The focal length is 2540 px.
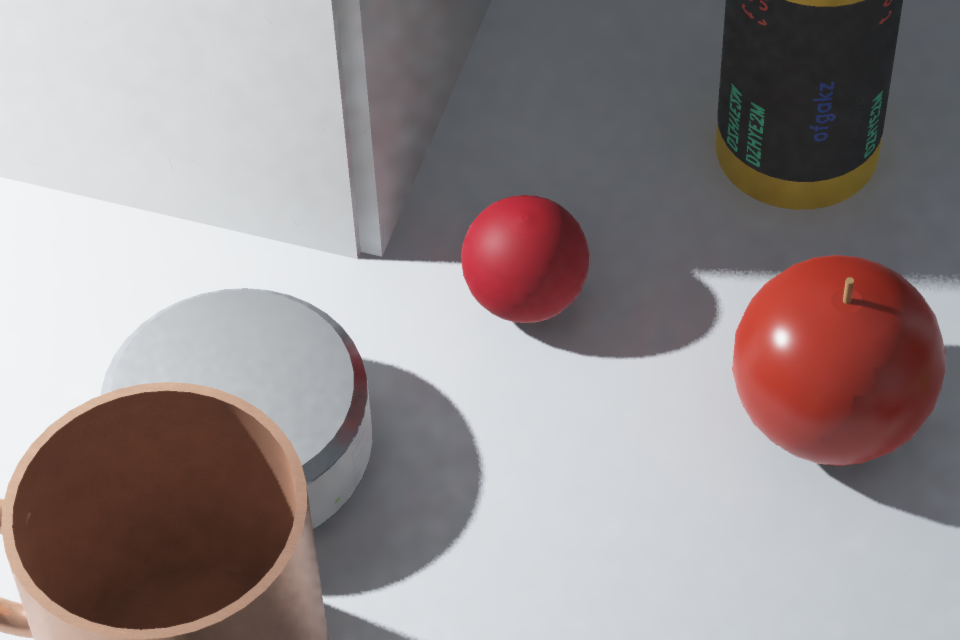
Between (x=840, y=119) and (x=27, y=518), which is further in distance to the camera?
(x=840, y=119)

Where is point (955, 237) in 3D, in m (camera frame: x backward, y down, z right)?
(-0.876, -0.028, 0.164)

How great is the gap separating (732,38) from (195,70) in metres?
0.18

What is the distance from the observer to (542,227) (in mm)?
829

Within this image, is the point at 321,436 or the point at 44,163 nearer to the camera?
the point at 321,436

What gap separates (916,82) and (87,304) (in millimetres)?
308

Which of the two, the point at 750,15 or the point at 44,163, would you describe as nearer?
the point at 750,15

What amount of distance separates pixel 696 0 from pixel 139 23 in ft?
0.77

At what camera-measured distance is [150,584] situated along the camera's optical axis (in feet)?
2.61

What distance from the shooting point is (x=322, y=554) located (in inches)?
31.68

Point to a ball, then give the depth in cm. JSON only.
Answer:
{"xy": [525, 258], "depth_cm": 82.6}

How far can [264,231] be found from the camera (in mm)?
881

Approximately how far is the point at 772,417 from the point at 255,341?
6.54 inches

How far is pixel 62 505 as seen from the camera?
73.7 cm

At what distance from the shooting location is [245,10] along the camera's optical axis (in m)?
0.79

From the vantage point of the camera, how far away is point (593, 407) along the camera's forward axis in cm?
83.7

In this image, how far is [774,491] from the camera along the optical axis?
815 millimetres

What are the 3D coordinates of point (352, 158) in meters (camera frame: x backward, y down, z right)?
(-0.840, -0.053, -0.042)
